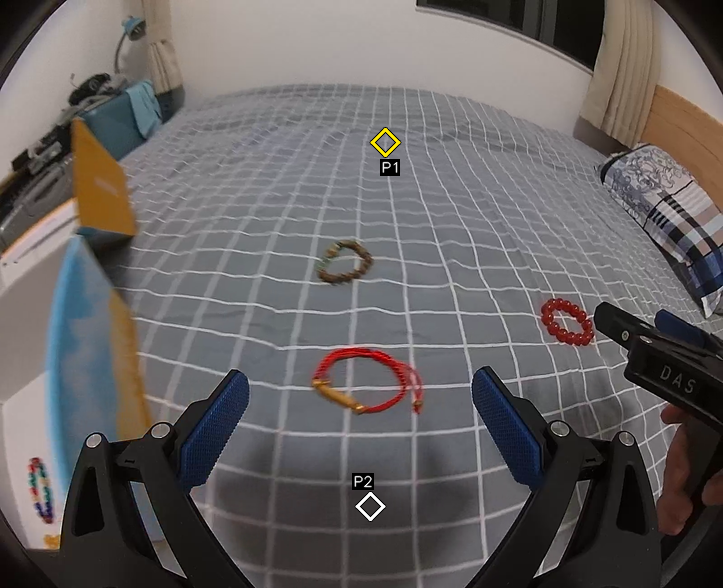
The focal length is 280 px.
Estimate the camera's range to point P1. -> About 596 mm.
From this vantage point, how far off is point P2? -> Somewhere near 150 mm.
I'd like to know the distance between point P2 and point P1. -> Roughly 684 mm in a straight line.
